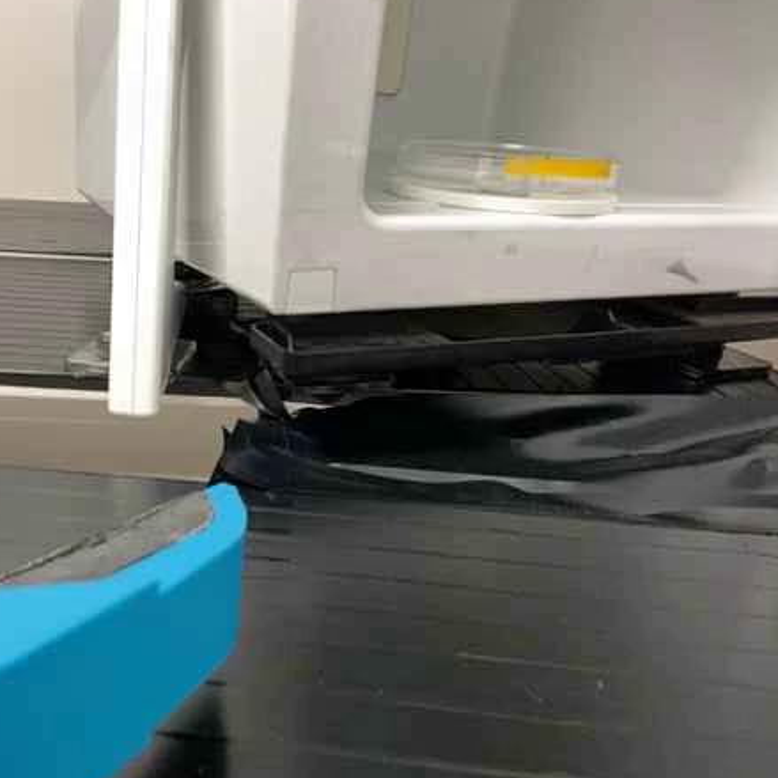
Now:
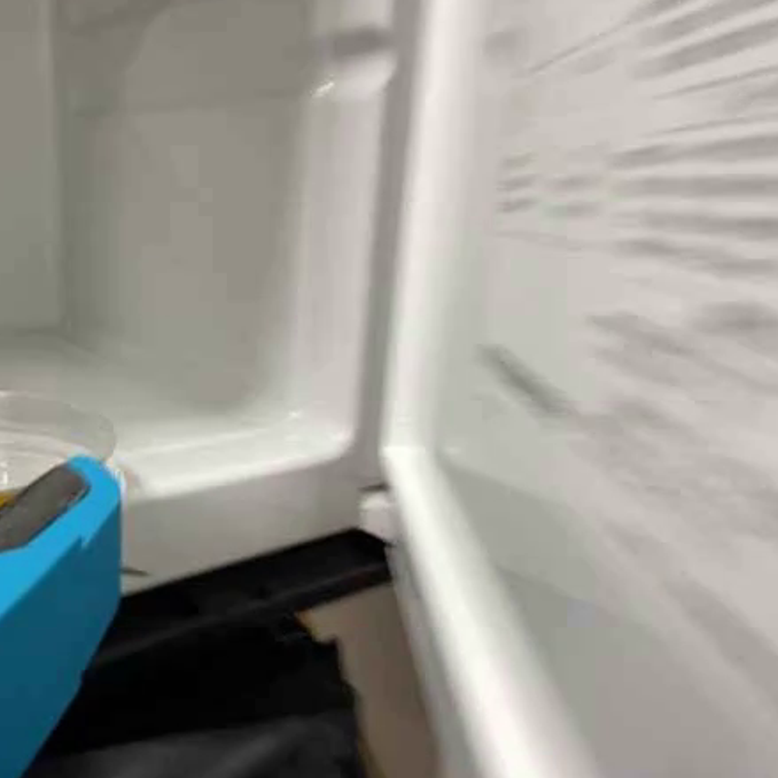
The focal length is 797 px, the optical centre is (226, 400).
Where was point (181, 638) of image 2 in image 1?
[713, 332]
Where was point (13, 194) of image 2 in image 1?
[476, 42]
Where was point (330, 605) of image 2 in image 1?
out of view
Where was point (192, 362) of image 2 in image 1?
[660, 170]
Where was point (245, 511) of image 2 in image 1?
[761, 252]
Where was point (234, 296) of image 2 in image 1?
[722, 110]
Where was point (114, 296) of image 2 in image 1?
[568, 125]
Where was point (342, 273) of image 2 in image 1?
out of view
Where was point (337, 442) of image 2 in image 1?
out of view
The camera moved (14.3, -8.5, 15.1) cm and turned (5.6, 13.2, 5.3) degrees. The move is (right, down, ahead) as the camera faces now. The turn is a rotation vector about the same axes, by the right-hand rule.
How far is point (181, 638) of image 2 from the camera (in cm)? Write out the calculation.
In image 1: (713, 332)
Lens distortion: small
With the camera's turn undone = (713, 332) rotated by (-5.6, -13.2, -5.3) degrees = (483, 381)
Disparity in x = 483 − 181 = 302 px
Pixels from centre = 483 − 226 = 257 px
Depth = (focal length × move right − pixels from centre × move ahead) / disparity = (797 × 14.3 − 257 × 15.1) / 302 = (11397.1 − 3880.7) / 302 = 7516.4 / 302 = 24.9 cm
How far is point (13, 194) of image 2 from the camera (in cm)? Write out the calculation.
In image 1: (476, 42)
Lens distortion: small
With the camera's turn undone = (476, 42) rotated by (-5.6, -13.2, -5.3) degrees = (252, 132)
Disparity in x = 252 − 13 = 239 px
Pixels from centre = 252 − 226 = 26 px
Depth = (focal length × move right − pixels from centre × move ahead) / disparity = (797 × 14.3 − 26 × 15.1) / 239 = (11397.1 − 392.6) / 239 = 11004.5 / 239 = 46.0 cm
